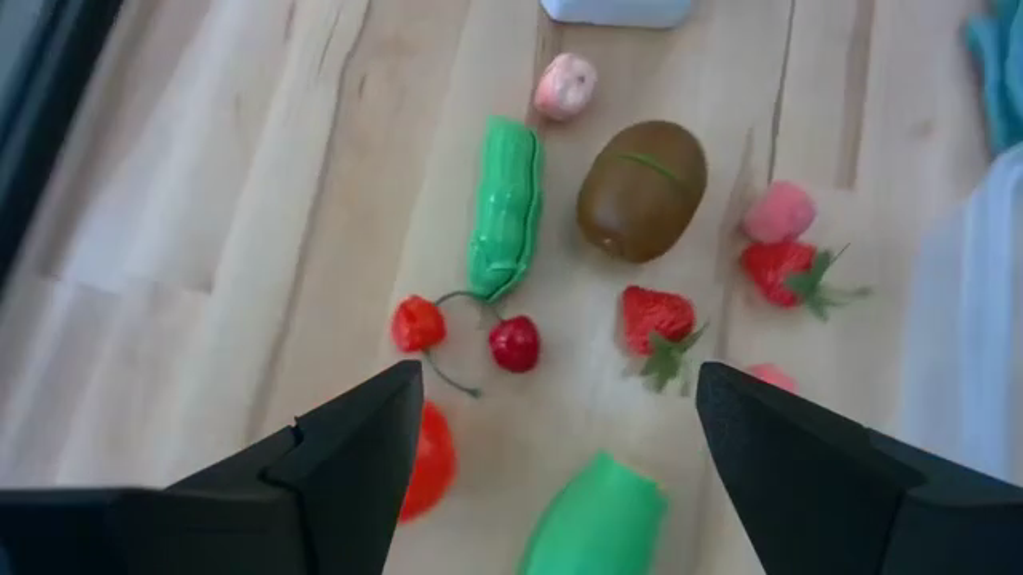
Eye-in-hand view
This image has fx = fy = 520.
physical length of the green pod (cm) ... 9
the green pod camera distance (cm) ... 24
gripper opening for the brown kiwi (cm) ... 5
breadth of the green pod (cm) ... 3
